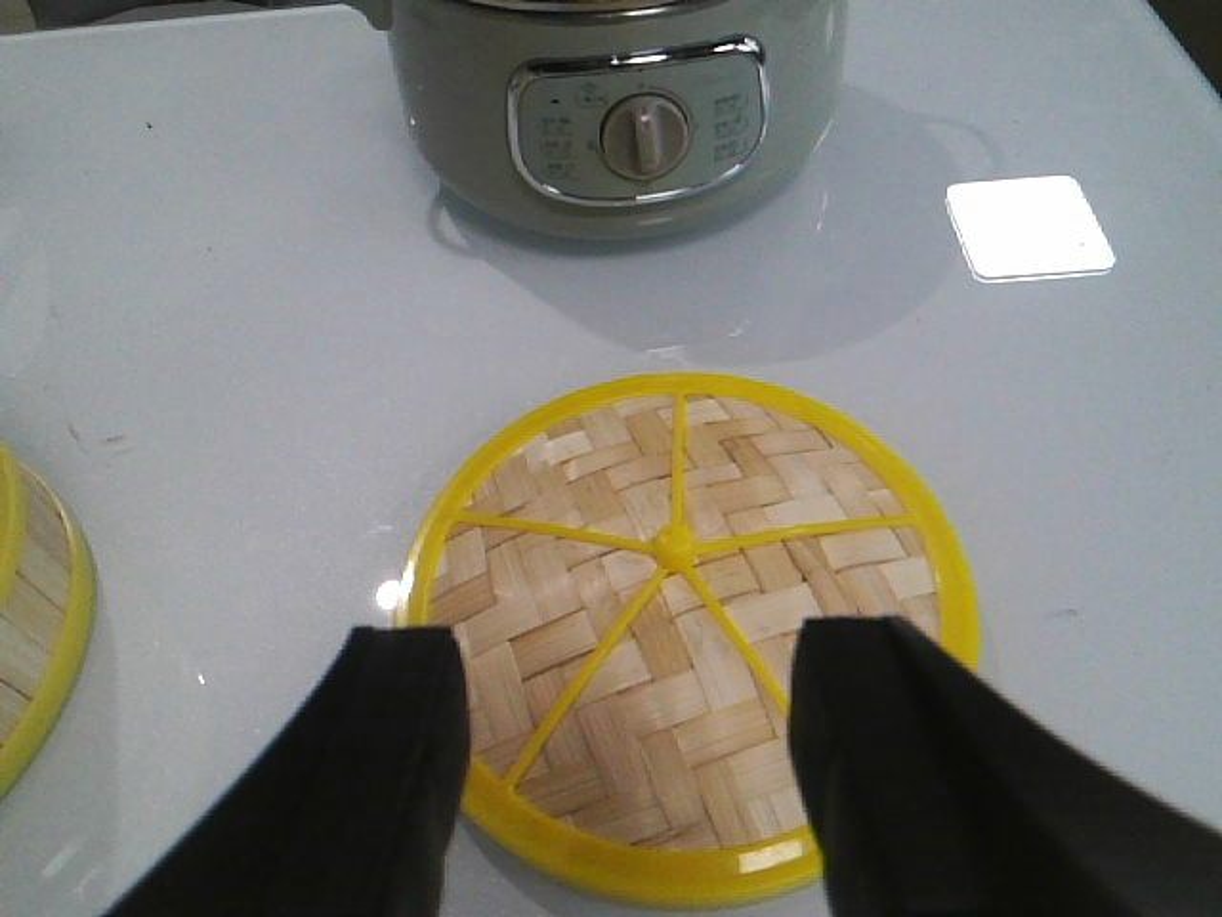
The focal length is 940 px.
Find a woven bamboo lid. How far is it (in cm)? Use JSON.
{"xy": [625, 562], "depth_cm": 35.7}
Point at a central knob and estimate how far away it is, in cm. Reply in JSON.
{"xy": [646, 134], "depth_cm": 42.7}
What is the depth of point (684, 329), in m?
0.476
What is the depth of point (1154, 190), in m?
0.516
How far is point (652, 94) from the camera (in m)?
0.417
